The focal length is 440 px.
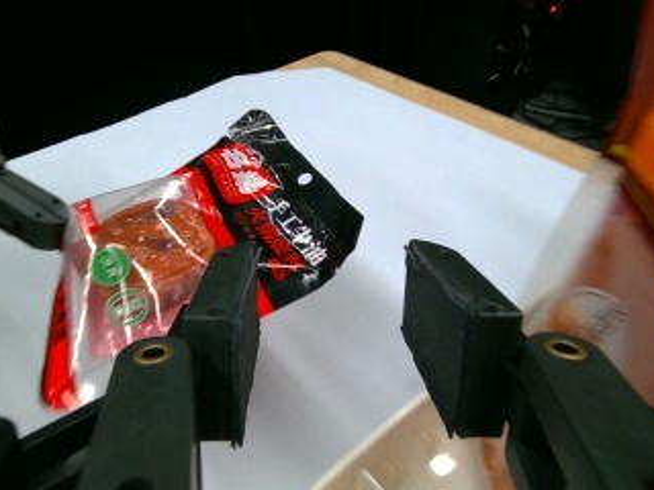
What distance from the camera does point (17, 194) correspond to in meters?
0.197

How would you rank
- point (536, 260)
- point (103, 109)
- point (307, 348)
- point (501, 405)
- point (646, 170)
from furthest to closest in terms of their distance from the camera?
point (103, 109)
point (536, 260)
point (307, 348)
point (646, 170)
point (501, 405)

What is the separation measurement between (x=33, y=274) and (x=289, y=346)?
21.4 cm

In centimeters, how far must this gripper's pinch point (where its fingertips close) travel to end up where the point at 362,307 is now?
20.5

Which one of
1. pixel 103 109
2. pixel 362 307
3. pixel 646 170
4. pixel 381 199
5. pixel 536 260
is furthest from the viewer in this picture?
pixel 103 109

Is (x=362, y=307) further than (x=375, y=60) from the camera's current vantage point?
No

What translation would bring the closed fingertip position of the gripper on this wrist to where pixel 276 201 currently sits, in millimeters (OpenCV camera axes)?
(-25, -30, 103)

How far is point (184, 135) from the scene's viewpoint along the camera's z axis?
1.567 ft

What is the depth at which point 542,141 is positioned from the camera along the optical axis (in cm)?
48.9

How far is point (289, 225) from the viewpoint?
0.684ft

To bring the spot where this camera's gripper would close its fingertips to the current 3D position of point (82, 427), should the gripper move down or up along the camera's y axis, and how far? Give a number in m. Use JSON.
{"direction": "down", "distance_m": 0.018}

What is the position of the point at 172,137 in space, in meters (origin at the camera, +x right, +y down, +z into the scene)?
(-0.169, -0.117, 0.473)

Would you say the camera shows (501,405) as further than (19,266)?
No

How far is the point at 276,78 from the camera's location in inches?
22.81

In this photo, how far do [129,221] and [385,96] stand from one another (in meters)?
0.411

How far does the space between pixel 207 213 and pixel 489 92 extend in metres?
1.719

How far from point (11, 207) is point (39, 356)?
13.6 cm

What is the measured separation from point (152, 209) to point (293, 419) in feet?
0.467

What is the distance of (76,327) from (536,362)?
0.171 m

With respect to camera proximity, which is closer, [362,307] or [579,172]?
[362,307]

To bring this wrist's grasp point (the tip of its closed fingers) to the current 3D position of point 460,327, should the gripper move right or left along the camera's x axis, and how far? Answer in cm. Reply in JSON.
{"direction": "right", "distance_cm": 2.1}

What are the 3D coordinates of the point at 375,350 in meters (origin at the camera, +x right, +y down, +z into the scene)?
(0.030, 0.068, 0.288)

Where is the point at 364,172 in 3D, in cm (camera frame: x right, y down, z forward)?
(3.5, -6.9, 42.8)

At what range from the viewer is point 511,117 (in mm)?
1837

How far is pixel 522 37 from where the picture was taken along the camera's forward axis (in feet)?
5.713

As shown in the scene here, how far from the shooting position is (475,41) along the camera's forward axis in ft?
5.002

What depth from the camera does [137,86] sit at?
1154 mm
